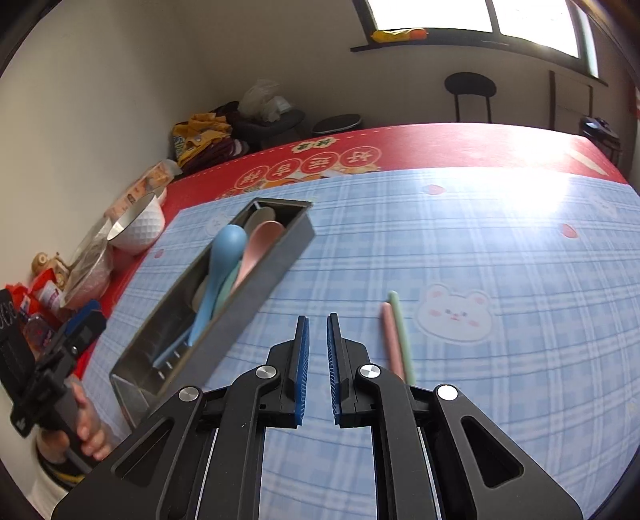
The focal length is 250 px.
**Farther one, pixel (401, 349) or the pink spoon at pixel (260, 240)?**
The pink spoon at pixel (260, 240)

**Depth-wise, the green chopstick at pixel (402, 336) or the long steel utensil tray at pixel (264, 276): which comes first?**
The green chopstick

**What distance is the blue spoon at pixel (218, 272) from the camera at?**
Roughly 245 millimetres

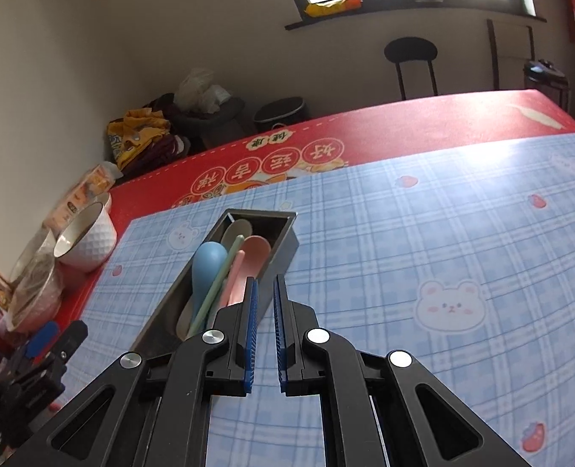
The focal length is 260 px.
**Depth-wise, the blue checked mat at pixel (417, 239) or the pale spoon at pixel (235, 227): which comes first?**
The blue checked mat

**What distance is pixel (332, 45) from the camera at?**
Roughly 925 millimetres

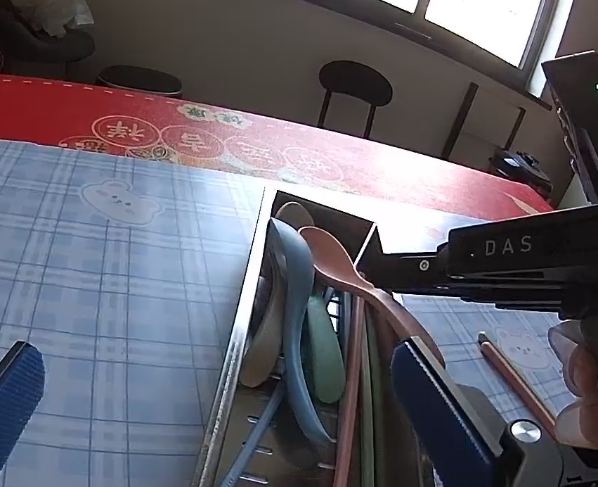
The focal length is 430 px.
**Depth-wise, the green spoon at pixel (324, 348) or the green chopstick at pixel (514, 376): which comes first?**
The green spoon

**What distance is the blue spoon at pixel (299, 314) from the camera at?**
Roughly 235 millimetres

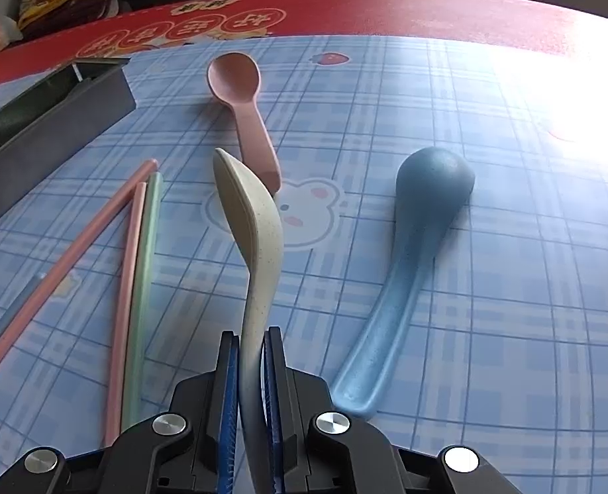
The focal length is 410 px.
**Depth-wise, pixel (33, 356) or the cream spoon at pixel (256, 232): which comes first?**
The cream spoon at pixel (256, 232)

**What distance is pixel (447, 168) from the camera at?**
Roughly 170 millimetres

